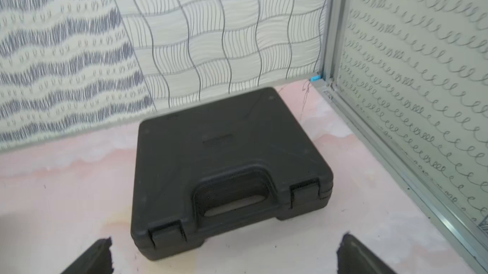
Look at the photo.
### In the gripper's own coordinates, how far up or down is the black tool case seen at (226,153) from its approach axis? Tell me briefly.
Move the gripper 9.3 centimetres down.

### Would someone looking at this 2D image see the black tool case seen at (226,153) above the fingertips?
Yes.

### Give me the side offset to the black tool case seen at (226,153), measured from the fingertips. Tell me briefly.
Approximately 0.4 centimetres right.

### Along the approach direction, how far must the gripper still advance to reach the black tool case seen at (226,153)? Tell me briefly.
Approximately 19.2 centimetres.

